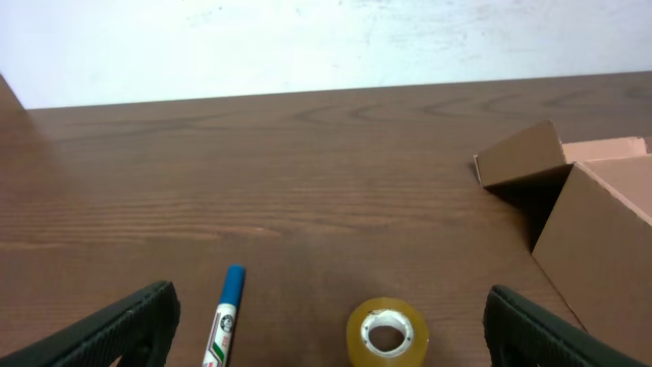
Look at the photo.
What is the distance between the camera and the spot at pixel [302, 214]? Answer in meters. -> Around 0.352 meters
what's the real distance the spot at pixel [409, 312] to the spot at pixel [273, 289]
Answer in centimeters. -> Around 11.4 centimeters
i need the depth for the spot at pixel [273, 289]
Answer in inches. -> Around 11.1 inches
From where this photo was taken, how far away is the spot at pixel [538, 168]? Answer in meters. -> Around 0.274 meters
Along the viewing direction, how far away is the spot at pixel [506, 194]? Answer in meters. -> Around 0.358 meters
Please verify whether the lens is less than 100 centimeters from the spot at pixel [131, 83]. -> Yes
